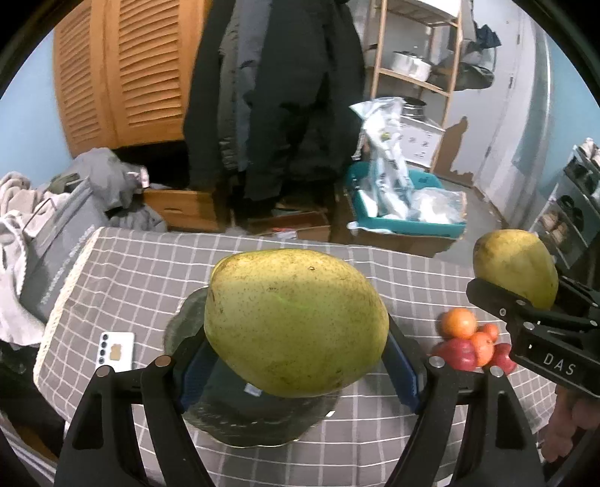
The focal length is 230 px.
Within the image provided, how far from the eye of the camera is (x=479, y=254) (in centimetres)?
12.3

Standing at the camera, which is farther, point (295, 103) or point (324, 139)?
point (324, 139)

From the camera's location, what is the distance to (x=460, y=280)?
38.9 cm

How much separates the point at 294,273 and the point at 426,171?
0.887m

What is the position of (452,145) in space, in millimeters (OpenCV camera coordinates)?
(1183, -824, 1332)

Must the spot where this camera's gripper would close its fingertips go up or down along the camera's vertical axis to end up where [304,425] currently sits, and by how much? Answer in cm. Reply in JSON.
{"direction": "down", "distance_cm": 16.9}

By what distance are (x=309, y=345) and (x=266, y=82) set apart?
52.2cm

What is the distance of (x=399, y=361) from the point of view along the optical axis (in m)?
0.072

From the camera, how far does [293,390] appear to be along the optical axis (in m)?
0.070

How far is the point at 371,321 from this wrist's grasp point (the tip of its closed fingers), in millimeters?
61

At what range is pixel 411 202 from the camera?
586mm

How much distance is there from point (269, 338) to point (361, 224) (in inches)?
20.65

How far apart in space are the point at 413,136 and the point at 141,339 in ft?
3.005

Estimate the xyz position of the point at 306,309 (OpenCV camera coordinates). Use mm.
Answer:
(2, 17, 68)

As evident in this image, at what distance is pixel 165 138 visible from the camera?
23.09 inches

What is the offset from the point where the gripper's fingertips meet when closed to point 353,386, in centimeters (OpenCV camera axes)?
(6.9, 13.3, 11.8)

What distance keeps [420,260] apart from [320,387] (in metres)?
0.406

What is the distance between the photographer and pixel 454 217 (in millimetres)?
560

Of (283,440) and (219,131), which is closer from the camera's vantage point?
(283,440)

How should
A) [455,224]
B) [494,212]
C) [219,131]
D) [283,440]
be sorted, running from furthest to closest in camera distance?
[494,212] > [455,224] > [219,131] > [283,440]

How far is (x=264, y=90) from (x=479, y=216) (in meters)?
1.636

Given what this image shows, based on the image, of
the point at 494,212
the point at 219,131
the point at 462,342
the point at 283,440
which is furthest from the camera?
the point at 494,212

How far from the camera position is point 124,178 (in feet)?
1.871

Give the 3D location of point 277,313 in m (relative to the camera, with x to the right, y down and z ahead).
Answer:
(-0.006, 0.018, 0.067)

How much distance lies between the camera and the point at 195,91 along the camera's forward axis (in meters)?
0.434

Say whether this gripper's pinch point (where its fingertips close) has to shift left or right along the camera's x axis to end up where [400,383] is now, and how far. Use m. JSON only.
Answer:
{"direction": "right", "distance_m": 0.037}

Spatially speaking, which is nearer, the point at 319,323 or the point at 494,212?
the point at 319,323
